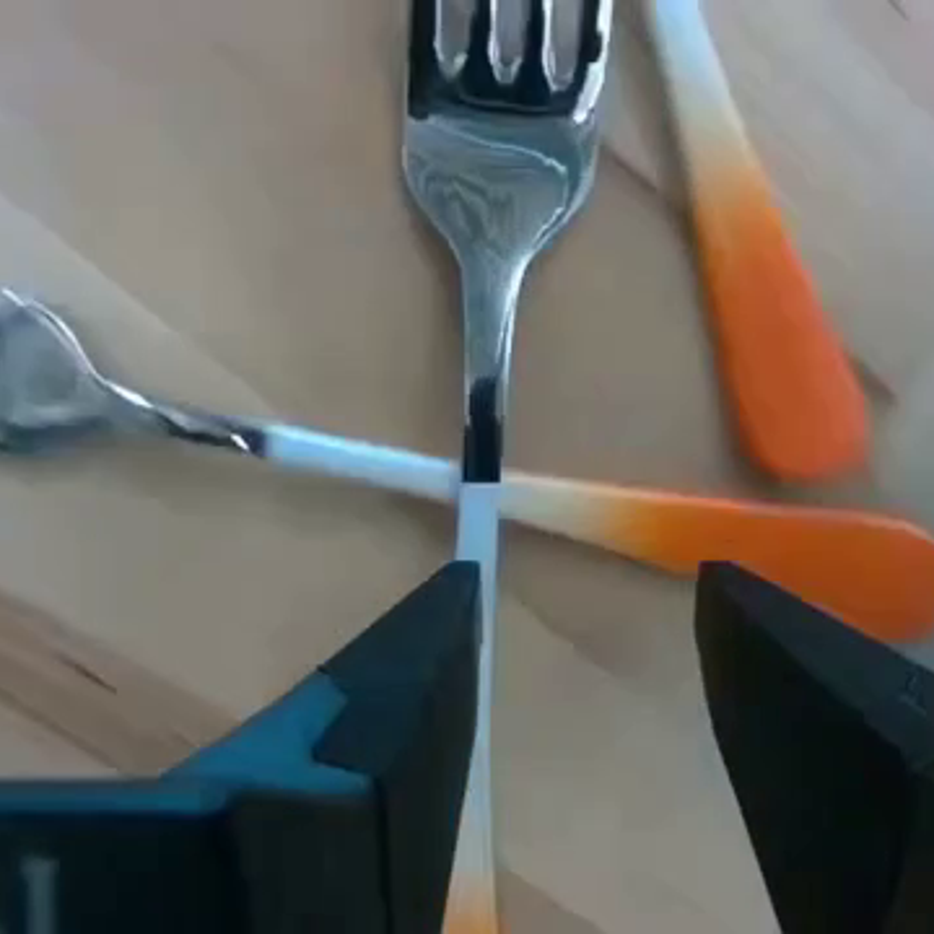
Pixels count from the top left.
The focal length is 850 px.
If the robot visits the orange-handled fork near column 787, row 377 first and then the silver fork near column 499, row 120, which way does it travel between them, right or left?
Options: right | left
Answer: left
If the orange-handled fork near column 787, row 377 had been mistakenly moved to exactly where the silver fork near column 499, row 120 is, which way would it need to go back in the image, right or left?
Options: right | left
Answer: right
Printing this photo line by line beginning at the top, would the orange-handled fork near column 787, row 377 start printing later than the silver fork near column 499, row 120?
Options: yes | no
Answer: yes
